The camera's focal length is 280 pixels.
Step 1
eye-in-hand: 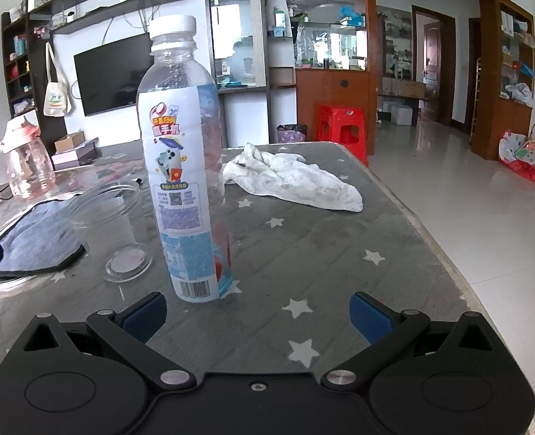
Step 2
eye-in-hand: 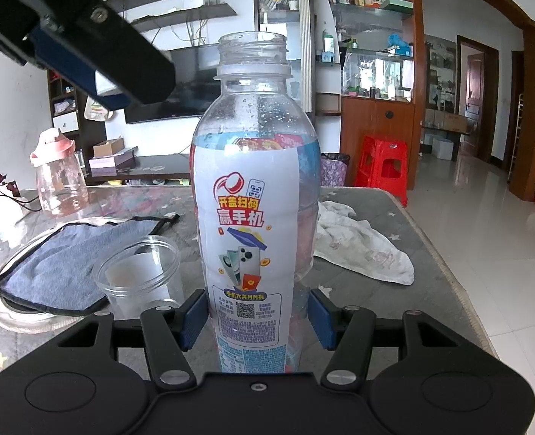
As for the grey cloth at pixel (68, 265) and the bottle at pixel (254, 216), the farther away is the grey cloth.
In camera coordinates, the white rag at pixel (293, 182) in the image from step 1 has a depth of 42.7 cm.
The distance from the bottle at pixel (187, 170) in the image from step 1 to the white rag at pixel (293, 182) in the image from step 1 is 26.9 cm.
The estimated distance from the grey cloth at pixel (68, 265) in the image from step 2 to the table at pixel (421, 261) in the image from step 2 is 52.4 cm.
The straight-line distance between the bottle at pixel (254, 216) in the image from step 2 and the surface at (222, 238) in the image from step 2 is 1.5 cm.
